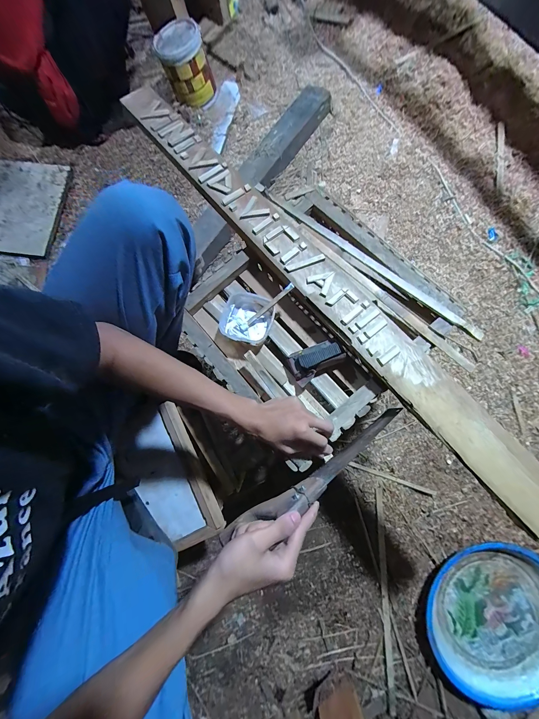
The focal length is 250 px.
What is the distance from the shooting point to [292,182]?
101.0cm

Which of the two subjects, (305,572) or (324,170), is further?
(324,170)

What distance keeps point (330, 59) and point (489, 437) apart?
1.681 metres

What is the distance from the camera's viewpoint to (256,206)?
51.2 centimetres

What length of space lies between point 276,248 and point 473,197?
91.9 cm

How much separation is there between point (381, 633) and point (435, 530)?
316mm

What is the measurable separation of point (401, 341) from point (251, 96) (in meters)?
1.360

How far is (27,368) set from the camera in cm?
17.4

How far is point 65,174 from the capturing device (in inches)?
38.86

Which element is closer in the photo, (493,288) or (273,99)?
(493,288)

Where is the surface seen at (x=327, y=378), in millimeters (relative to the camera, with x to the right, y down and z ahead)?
(109, 37, 482)

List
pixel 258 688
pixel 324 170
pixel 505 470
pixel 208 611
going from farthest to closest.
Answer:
pixel 324 170 > pixel 258 688 > pixel 505 470 > pixel 208 611

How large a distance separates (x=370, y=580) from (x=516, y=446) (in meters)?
0.625

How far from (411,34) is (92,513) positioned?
1.913m

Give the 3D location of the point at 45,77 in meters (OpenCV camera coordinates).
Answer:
(-0.728, -0.919, 0.829)

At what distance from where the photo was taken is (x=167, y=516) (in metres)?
0.607

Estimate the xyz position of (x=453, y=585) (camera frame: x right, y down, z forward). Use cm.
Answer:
(51.7, 63.5, 71.6)

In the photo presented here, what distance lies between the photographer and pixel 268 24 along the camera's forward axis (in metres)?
1.246

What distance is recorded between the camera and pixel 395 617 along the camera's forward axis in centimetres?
71.8

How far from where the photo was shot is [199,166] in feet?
1.825

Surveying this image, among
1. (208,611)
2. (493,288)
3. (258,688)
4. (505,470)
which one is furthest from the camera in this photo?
(493,288)

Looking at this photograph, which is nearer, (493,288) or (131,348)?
(131,348)

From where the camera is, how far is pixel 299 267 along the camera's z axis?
474mm
